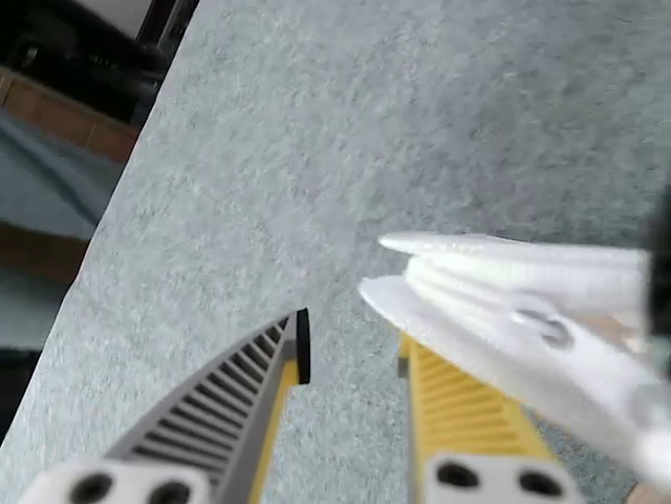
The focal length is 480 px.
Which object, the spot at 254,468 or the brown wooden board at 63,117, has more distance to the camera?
the brown wooden board at 63,117

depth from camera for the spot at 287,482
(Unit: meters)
around 0.345 m

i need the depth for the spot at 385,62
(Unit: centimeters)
around 37.3 cm

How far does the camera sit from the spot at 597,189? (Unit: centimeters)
around 28.3 cm

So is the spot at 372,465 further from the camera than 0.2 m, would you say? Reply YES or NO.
YES

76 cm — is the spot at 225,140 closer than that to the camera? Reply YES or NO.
YES

